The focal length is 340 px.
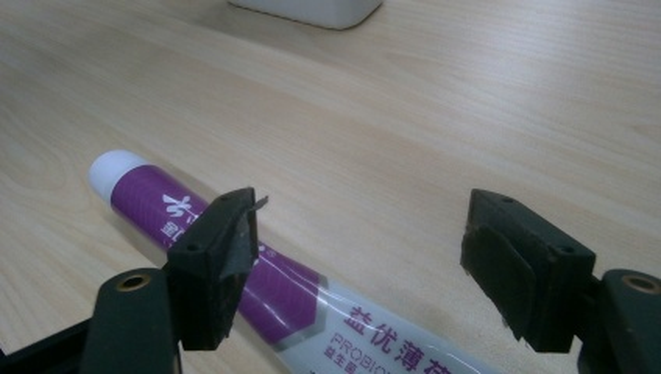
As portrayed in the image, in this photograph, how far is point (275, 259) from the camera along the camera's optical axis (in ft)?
0.439

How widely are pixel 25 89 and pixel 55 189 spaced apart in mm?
128

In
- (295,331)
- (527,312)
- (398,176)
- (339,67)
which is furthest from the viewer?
(339,67)

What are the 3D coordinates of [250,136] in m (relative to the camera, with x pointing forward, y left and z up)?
(0.208, 0.049, 0.031)

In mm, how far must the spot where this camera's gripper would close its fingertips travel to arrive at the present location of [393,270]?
52

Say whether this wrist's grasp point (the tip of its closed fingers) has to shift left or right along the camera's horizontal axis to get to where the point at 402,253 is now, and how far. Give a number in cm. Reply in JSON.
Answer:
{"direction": "right", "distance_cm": 2.4}

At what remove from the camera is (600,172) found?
0.547ft

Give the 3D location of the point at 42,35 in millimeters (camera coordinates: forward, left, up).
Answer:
(316, 269, 142)

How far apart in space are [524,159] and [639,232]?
0.056m

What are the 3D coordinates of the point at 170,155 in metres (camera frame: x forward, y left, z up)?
(0.206, 0.097, 0.019)

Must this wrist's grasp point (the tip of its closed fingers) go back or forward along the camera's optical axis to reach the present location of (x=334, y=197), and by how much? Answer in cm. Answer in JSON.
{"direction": "forward", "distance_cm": 6.3}

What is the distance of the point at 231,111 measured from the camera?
22.3 centimetres

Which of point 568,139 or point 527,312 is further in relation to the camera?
point 568,139

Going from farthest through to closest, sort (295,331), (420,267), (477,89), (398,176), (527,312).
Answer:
(477,89) → (398,176) → (420,267) → (295,331) → (527,312)

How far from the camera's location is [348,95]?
21.9 cm

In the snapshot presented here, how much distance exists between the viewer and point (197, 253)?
64mm

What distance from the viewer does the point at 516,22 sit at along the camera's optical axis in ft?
0.804

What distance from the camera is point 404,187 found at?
174mm

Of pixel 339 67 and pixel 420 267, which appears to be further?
pixel 339 67

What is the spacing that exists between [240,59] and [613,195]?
245 millimetres

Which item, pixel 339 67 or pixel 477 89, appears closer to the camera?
pixel 477 89

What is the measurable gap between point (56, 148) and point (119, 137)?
0.043 meters

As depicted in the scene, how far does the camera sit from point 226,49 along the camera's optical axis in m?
0.267

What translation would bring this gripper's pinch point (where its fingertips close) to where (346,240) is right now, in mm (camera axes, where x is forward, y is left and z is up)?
(48, 1, -19)

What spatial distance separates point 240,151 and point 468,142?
0.427 feet

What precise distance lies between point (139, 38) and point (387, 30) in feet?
0.699

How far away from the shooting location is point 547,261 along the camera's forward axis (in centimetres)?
6.6
